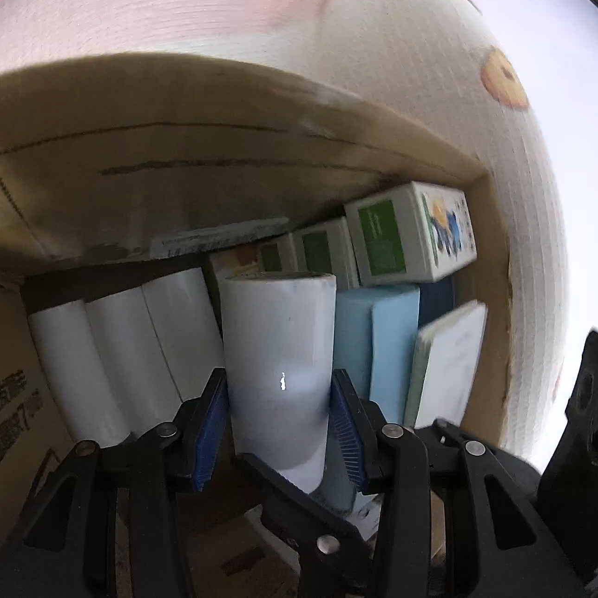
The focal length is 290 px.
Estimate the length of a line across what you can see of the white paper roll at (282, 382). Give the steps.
True span ≈ 4.1 cm
Opposite edges: (227, 382), (329, 382)
Span in pixels = 329 - 227 = 102 px
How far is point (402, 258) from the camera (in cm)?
13.3
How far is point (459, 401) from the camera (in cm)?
17.6
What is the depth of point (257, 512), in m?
0.19
